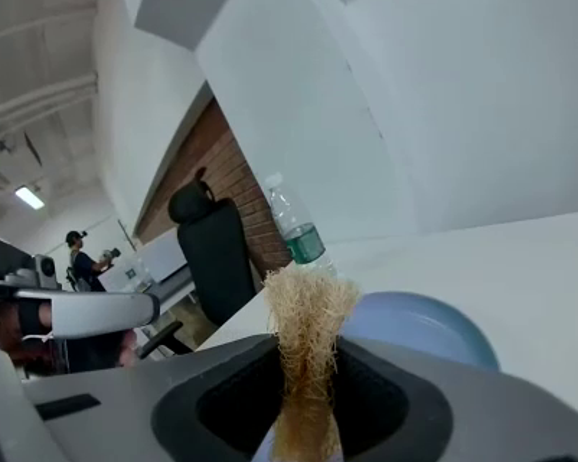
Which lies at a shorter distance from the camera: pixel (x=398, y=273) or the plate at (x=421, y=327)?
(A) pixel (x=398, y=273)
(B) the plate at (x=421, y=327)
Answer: B
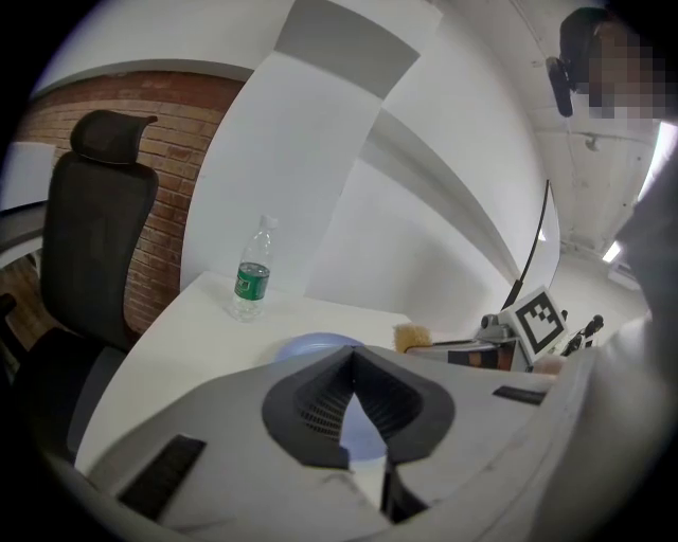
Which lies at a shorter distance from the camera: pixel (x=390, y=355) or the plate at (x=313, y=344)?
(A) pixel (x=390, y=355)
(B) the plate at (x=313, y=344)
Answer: A
